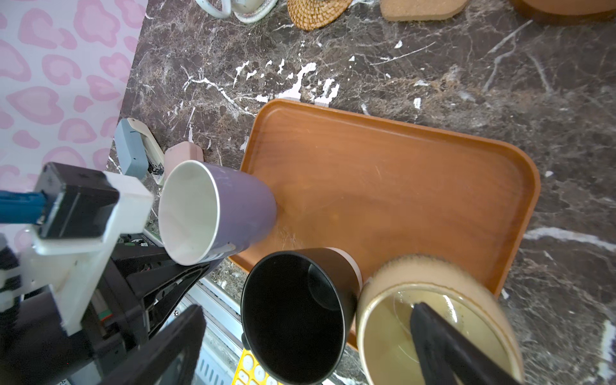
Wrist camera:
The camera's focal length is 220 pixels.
How far must you still advance to be level with the tray at pixel 383,189? (in m) Answer in JSON.
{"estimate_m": 0.146}
Sideways, where's the tray at pixel 383,189 compared to the fingertips? (in m) Answer in JSON. Count left as positive.
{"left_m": -0.086}
